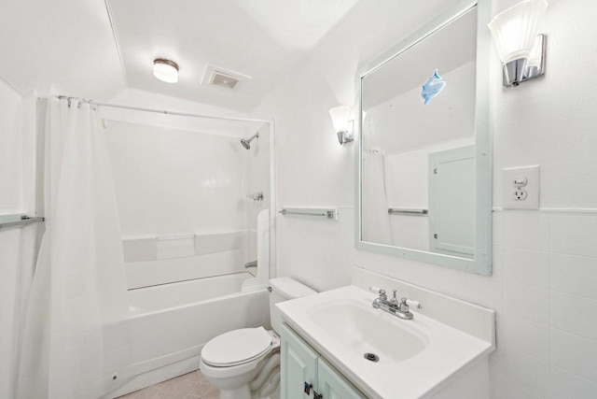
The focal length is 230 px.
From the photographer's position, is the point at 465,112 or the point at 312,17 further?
the point at 312,17

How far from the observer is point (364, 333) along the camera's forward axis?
1044mm

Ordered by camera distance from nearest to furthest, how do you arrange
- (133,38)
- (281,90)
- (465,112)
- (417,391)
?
(417,391) < (465,112) < (133,38) < (281,90)

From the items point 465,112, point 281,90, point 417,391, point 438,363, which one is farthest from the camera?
point 281,90

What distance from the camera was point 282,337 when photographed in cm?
107

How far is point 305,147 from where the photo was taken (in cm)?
179

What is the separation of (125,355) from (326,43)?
2543mm

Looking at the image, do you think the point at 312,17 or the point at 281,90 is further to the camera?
the point at 281,90

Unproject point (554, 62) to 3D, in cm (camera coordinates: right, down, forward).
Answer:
(74, -39, 67)

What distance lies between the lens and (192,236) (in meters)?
2.68

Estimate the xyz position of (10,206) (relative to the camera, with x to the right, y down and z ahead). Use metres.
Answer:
(-1.53, 0.04, 1.23)

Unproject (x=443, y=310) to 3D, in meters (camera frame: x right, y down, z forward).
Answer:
(0.56, 0.43, 0.90)

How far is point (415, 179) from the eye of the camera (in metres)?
1.07

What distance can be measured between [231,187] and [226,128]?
746mm

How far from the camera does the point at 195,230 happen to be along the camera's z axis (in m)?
2.74

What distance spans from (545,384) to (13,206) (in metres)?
2.39

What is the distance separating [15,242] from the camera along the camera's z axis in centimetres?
125

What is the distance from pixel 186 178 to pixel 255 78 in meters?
1.38

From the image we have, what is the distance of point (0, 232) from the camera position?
44.0 inches

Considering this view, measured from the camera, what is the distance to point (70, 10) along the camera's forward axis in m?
1.18

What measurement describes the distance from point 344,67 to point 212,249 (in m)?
2.36

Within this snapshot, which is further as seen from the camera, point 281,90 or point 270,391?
point 281,90

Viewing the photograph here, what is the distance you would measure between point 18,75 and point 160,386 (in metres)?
2.12
